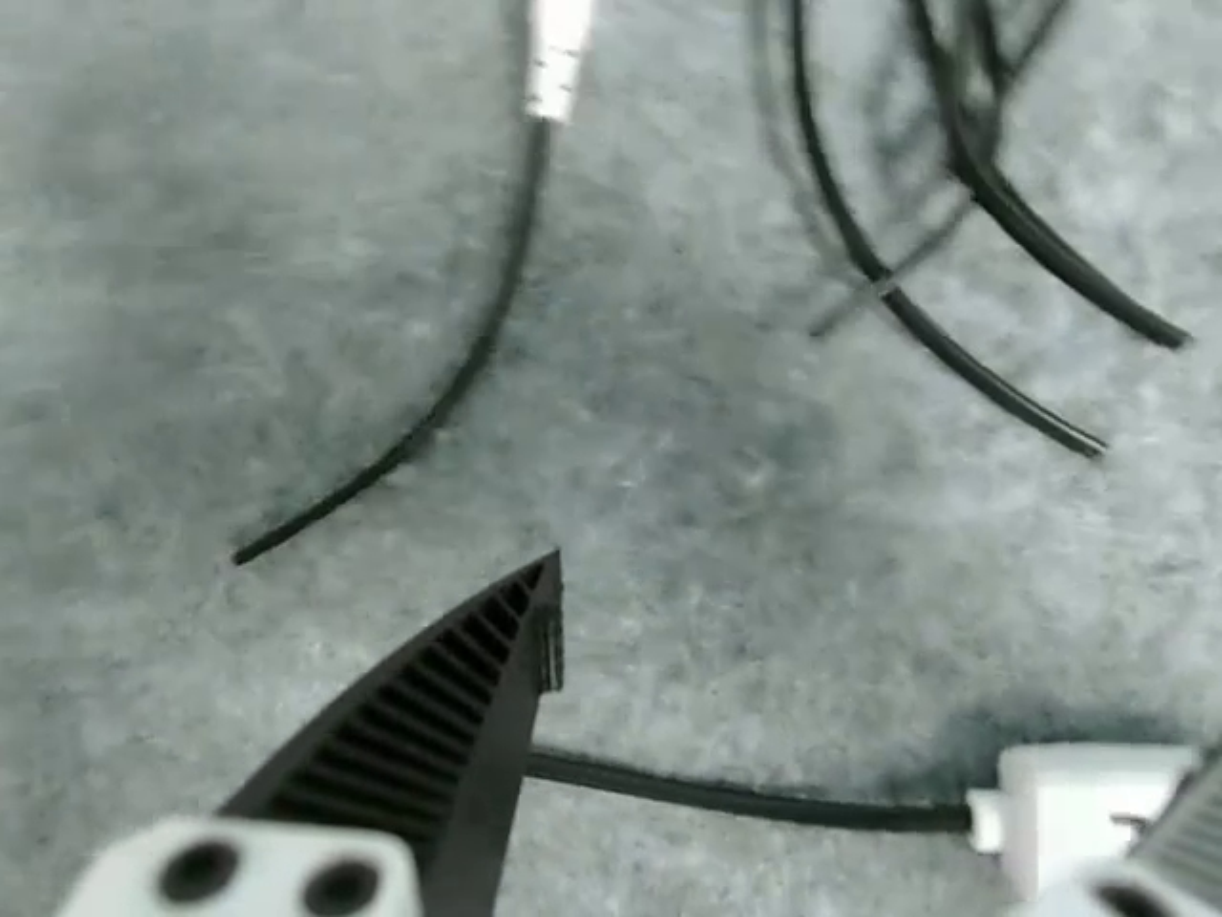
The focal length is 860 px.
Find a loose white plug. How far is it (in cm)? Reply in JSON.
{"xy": [556, 48], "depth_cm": 18.5}
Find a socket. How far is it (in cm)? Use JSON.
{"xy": [1077, 810], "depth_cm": 16.6}
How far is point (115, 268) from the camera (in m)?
0.206
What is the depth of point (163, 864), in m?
0.071
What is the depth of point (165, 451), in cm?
20.4
